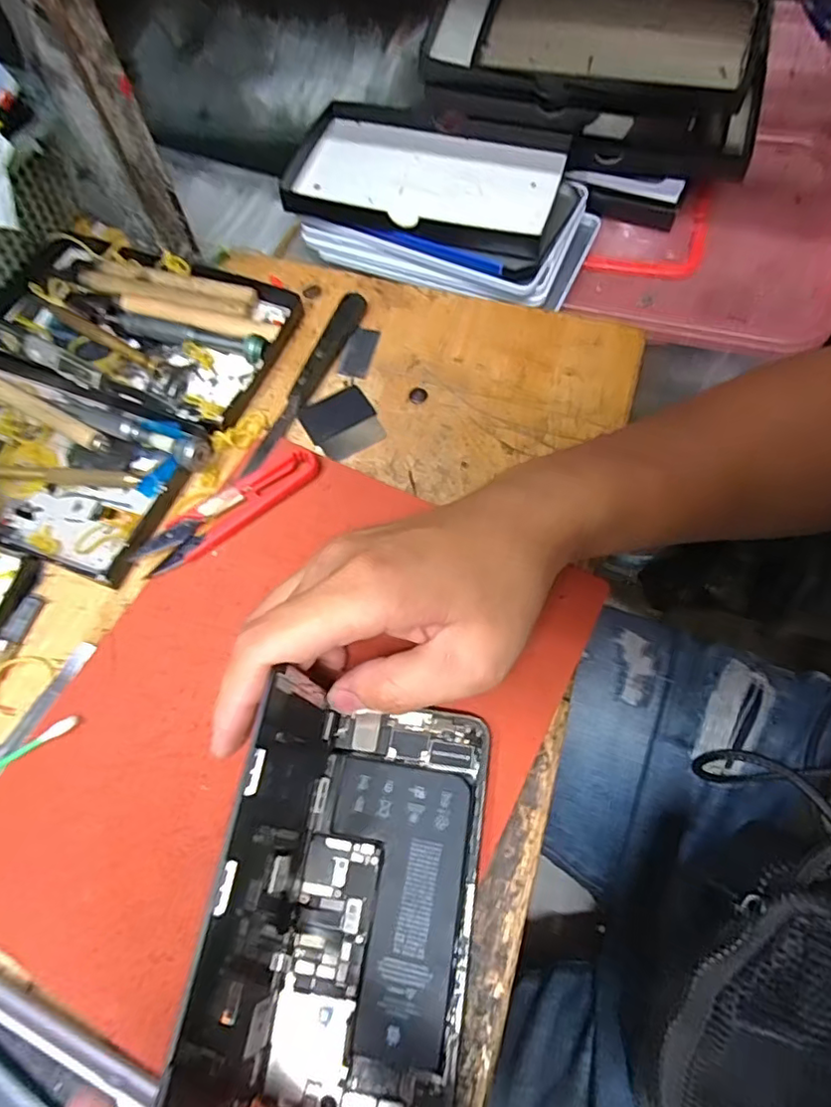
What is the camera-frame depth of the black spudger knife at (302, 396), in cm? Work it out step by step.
Edges: (356, 293), (251, 473)
Real span parallel to the image plane: about 12.0 cm
Apparent span = sqrt((356 - 251)^2 + (473 - 293)^2) = 208 px
Focal length: about 600 px
Distance from the camera = focal length * real span / apparent span = 600 * 12.0 / 208 = 34.6 cm
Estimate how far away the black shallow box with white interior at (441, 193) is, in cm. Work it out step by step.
Edges: (282, 178), (554, 230)
Real span parallel to the image plane: about 19.1 cm
Apparent span = sqrt((554 - 282)^2 + (230 - 178)^2) = 277 px
Distance from the camera = focal length * real span / apparent span = 600 * 19.1 / 277 = 41.4 cm
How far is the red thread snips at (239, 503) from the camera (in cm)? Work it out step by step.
Edges: (148, 577), (318, 457)
Real span parallel to the image plane: about 10.7 cm
Apparent span = sqrt((318 - 148)^2 + (577 - 457)^2) = 208 px
Distance from the camera = focal length * real span / apparent span = 600 * 10.7 / 208 = 30.9 cm
